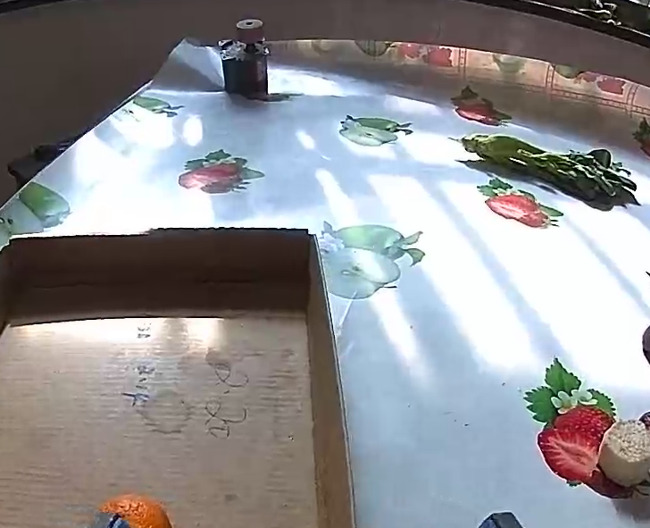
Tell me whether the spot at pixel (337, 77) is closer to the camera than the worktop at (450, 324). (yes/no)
No.

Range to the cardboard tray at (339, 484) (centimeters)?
20.2 cm.

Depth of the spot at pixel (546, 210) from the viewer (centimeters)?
47.1 cm.

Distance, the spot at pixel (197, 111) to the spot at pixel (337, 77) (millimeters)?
204 mm.

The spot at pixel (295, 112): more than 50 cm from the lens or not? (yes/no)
Yes.

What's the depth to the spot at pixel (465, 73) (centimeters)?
70.8 cm.

